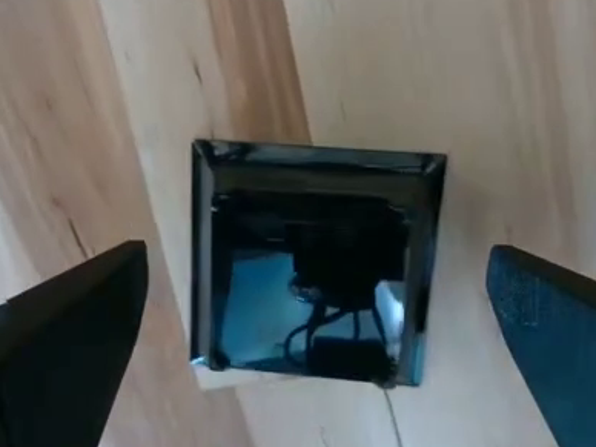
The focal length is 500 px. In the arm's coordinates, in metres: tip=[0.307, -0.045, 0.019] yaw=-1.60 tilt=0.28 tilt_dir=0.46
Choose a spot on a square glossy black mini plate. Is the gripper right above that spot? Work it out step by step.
Square glossy black mini plate: at (311, 264)
Where the gripper would land: (328, 270)
Gap right in the picture ≈ -0.004 m
Gap up in the picture ≈ 0.001 m
Picture right, in the arm's axes = (cos(yaw), sin(yaw)) = (cos(-1.60), sin(-1.60)) = (-0.029, -1.000)
Picture up, in the arm's axes = (-sin(yaw), cos(yaw)) = (1.000, -0.029)
Move = gap right × picture right + gap up × picture up = -0.004 × (-0.029, -1.000) + 0.001 × (1.000, -0.029) = (0.001, 0.004) m
Goal = tip + move = (0.307, -0.045) + (0.001, 0.004) = (0.308, -0.041) m
Distance to move = √(0.001² + 0.004²) = 0.004 m
Lined up (within 0.02 m)? 0.004 < 0.02, so yes
